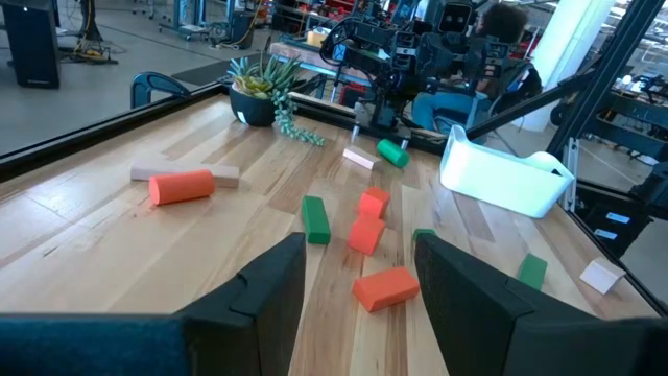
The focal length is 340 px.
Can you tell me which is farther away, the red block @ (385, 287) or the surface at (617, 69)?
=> The surface at (617, 69)
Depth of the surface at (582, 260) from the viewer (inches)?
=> 18.8 in
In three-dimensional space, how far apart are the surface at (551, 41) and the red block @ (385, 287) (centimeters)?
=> 455.3 cm
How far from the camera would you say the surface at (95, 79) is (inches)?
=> 125.4 in
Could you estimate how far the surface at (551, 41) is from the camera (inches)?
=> 148.1 in
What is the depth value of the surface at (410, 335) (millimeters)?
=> 287 mm
